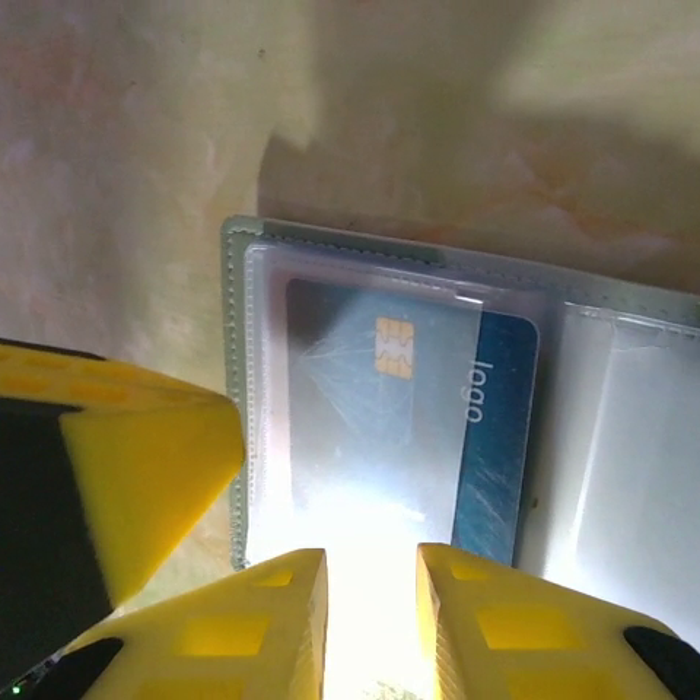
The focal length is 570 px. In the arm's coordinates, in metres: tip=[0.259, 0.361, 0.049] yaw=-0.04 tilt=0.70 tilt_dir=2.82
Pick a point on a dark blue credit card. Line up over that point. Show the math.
Dark blue credit card: pixel (391, 371)
Where the gripper would land: (458, 503)
Gap right in the picture ≈ -0.015 m
Gap up in the picture ≈ 0.025 m
Picture right, in the arm's axes = (cos(yaw), sin(yaw)) = (cos(-0.04), sin(-0.04)) = (0.999, -0.040)
Picture up, in the arm's axes = (-sin(yaw), cos(yaw)) = (0.040, 0.999)
Move = gap right × picture right + gap up × picture up = -0.015 × (0.999, -0.040) + 0.025 × (0.040, 0.999) = (-0.014, 0.026) m
Target = tip + move = (0.259, 0.361) + (-0.014, 0.026) = (0.245, 0.387) m
Length of the move = √((-0.014)² + 0.026²) = 0.030 m
Lined up already (within 0.02 m)? 0.030 ≥ 0.02, so no
